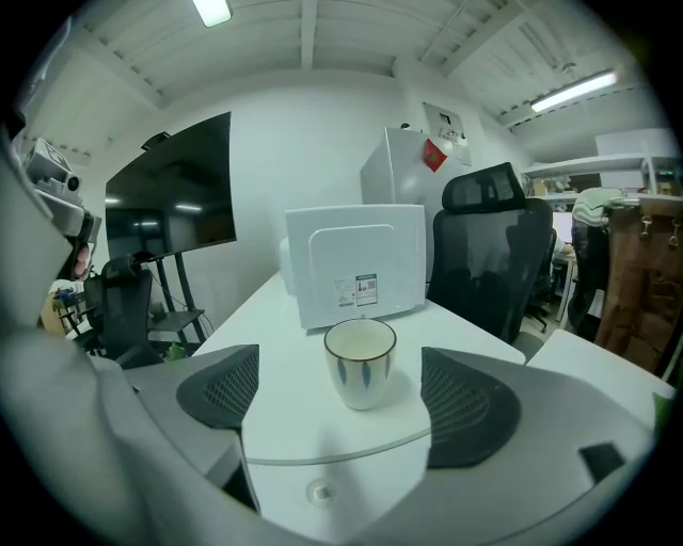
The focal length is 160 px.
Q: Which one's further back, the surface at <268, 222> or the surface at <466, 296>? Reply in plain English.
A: The surface at <268, 222> lies farther out.
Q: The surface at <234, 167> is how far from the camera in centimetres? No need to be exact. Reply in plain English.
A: It's roughly 104 cm from the lens.
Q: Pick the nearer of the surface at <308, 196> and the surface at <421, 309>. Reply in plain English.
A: The surface at <421, 309>, by the look of it.
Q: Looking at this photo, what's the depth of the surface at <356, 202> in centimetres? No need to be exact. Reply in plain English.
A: The camera is 123 cm from the surface at <356, 202>.
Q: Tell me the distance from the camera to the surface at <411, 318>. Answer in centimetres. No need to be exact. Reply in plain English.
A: 35 cm or so.
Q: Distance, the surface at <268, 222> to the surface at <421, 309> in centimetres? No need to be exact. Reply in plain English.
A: Roughly 119 cm in a straight line.
